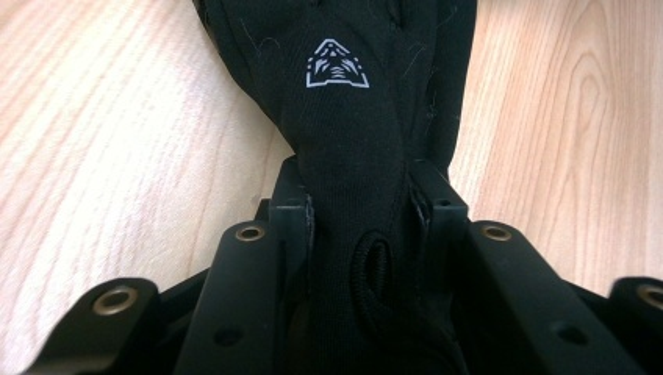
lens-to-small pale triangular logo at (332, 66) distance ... 9 cm
